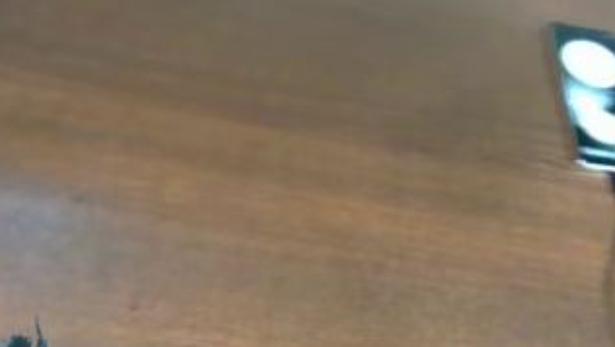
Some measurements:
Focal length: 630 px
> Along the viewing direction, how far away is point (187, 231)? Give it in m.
about 0.417 metres
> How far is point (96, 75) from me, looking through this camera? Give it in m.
about 0.478 metres
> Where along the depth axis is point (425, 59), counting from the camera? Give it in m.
about 0.537 metres
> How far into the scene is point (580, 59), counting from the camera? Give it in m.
about 0.564 metres
